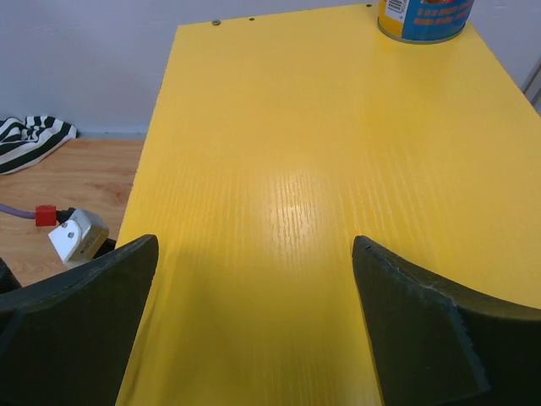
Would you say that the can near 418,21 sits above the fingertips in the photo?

Yes.

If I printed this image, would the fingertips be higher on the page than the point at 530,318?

Yes.

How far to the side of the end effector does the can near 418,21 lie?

11.2 centimetres right.

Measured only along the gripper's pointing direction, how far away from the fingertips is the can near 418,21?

About 16.2 centimetres.

